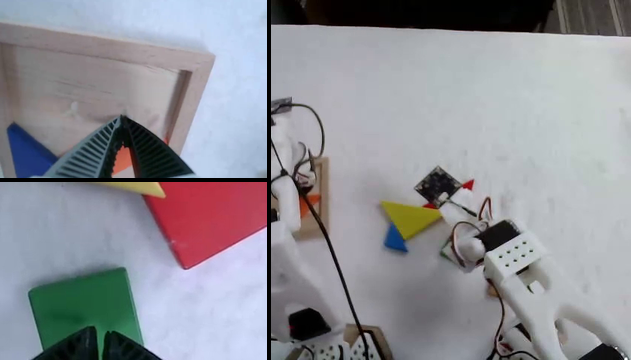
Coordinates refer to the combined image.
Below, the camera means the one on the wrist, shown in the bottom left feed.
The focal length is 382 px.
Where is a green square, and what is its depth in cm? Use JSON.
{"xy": [83, 307], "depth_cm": 13.5}
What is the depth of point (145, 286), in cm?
13.9
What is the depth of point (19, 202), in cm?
13.2
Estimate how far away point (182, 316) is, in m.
0.141
